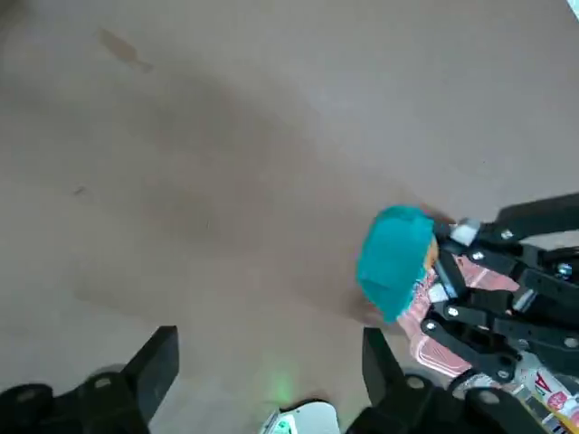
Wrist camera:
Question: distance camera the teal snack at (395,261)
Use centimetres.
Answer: approximately 23.3 cm

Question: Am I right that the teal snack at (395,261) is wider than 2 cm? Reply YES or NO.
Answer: YES

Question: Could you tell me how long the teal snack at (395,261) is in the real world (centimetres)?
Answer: approximately 7.2 cm

